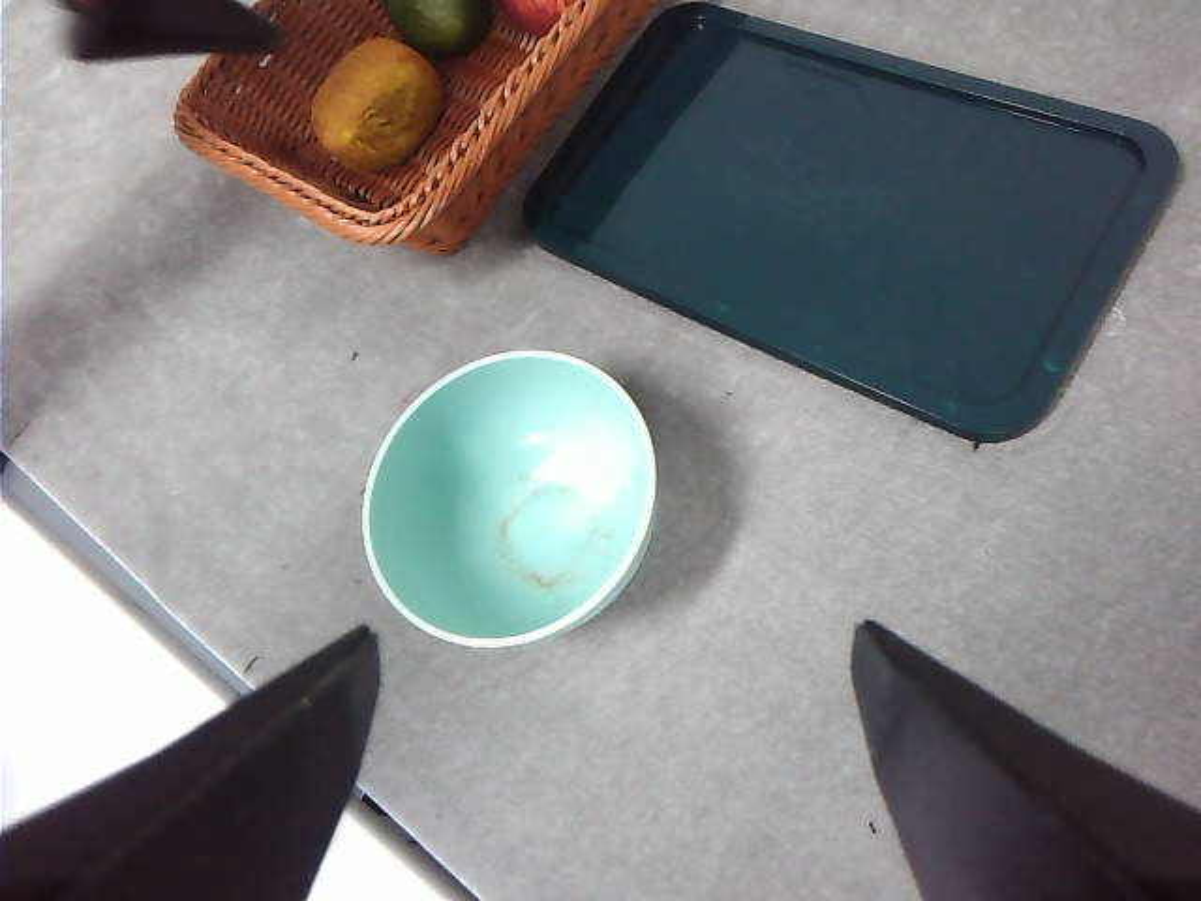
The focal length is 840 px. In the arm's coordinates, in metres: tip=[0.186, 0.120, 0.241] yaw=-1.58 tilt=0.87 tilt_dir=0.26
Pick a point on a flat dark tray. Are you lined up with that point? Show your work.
Flat dark tray: pixel (854, 214)
Where the gripper would land if it went straight down: (790, 784)
Offset right in the picture: about 0.050 m
Offset up in the picture: about 0.242 m
Picture right, in the arm's axes = (cos(yaw), sin(yaw)) = (cos(-1.58), sin(-1.58)) = (-0.009, -1.000)
Picture up, in the arm's axes = (-sin(yaw), cos(yaw)) = (1.000, -0.009)
Move = offset right * picture right + offset up * picture up = 0.050 * (-0.009, -1.000) + 0.242 * (1.000, -0.009) = (0.242, -0.052) m
Target = tip + move = (0.186, 0.120) + (0.242, -0.052) = (0.428, 0.068) m
Distance to move = sqrt(0.242^2 + (-0.052)^2) = 0.248 m
Lined up (within 0.02 m)? 0.248 >= 0.02, so no
